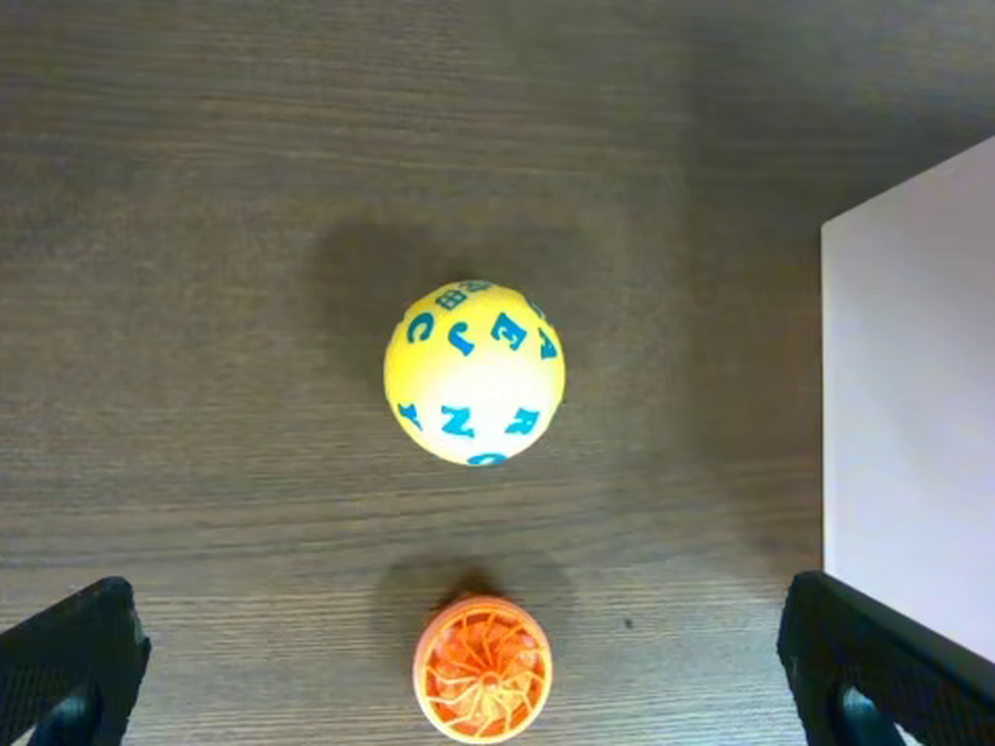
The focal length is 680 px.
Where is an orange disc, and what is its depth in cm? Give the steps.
Pixel: (481, 670)
Edge pixels: (413, 670), (552, 670)
Size in the image = 552 − 413 = 139 px
Actual size ≈ 5.2 cm
Depth = focal length × actual size ÷ size in the image = 680 × 5.2 ÷ 139 = 25.4 cm
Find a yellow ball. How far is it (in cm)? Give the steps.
Pixel: (473, 361)
Edge pixels: (433, 453), (515, 290)
Size in the image = √((515 − 433)² + (453 − 290)²) = 182 px
Actual size ≈ 6.3 cm
Depth = focal length × actual size ÷ size in the image = 680 × 6.3 ÷ 182 = 23.5 cm
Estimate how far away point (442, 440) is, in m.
0.231
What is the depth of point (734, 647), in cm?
28.5
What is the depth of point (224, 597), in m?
0.264
